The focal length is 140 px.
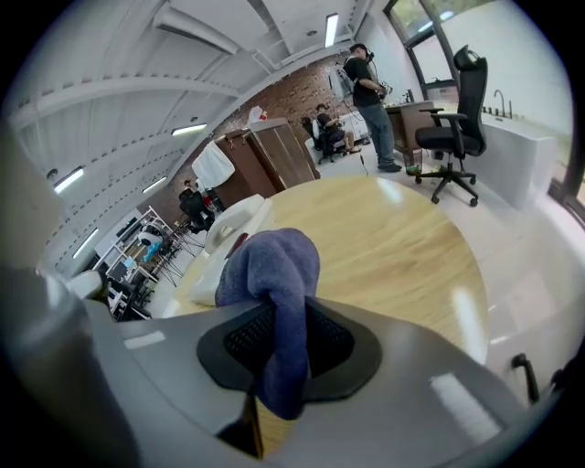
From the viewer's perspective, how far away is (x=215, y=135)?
368.6 cm

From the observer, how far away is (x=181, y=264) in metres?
2.601

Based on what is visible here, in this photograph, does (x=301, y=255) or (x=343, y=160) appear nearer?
(x=301, y=255)

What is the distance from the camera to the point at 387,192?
0.628ft

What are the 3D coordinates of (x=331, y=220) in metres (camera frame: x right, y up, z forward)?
(0.058, 0.012, 0.208)

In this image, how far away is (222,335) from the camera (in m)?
0.049

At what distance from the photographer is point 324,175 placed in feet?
7.839

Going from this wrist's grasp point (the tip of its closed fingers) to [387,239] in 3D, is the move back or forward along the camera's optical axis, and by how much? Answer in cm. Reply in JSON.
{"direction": "forward", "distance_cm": 3.0}

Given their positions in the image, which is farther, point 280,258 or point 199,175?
point 199,175

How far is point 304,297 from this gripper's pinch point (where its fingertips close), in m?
0.020

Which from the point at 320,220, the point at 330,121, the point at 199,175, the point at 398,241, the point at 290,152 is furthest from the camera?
the point at 330,121

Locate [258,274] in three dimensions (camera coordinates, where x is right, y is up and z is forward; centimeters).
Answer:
(-2.5, -3.2, 9.0)

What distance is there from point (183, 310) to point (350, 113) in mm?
3846

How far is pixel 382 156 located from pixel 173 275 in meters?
4.302

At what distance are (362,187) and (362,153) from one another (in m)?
2.881

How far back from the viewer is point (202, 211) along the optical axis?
236.1cm

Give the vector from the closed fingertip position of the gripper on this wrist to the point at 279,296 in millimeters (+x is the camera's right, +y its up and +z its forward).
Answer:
(-3, 6, -18)

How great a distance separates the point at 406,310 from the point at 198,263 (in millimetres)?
463

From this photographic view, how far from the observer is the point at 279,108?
300.3 centimetres

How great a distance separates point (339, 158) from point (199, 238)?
150.85 inches

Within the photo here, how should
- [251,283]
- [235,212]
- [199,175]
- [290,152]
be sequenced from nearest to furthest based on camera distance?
[251,283] < [235,212] < [199,175] < [290,152]

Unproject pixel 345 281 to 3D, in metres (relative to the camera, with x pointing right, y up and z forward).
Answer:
(0.051, -0.053, 0.127)

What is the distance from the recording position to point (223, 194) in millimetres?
935

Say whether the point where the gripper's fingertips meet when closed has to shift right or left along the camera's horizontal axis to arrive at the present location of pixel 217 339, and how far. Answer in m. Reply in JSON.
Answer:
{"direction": "left", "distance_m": 0.026}

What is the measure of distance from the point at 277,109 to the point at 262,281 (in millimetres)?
4420

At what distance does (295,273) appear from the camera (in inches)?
3.62

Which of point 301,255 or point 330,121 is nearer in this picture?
point 301,255
